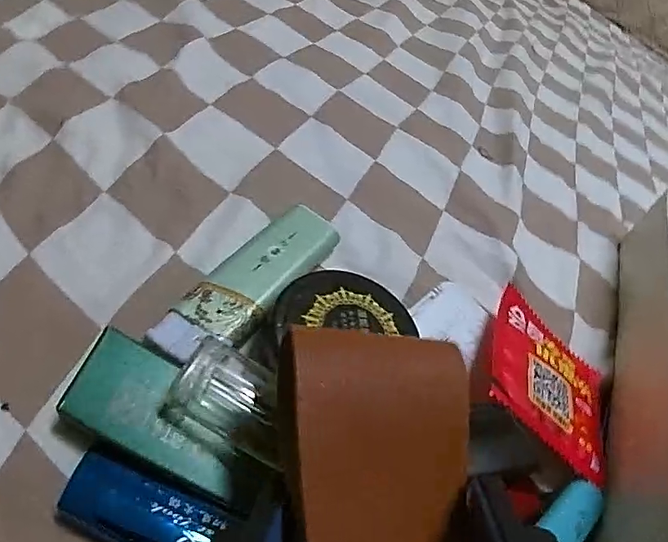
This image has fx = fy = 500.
Input: Distance, the blue lighter at column 137, row 510 to the black round tin at column 343, row 309? Use cm. A rough figure will do. Leave out the unit.
Output: 8
Input: What's the depth of the white container at column 643, row 388 in this frame? Use cm. A rough figure will do. Leave out the unit.
Output: 16
Input: The black round tin at column 343, row 309: how much farther than the flat brown leather case at column 374, row 495? Use cm. A rough figure will do. Leave out the unit.
Output: 6
Input: Say the depth of point column 413, row 177. Use cm. A rough figure will do. Leave out the unit.
Output: 24
Input: From the camera, how far is the blue lighter at column 137, row 510? Use cm. A rough figure will do. Leave out the unit.
Output: 10
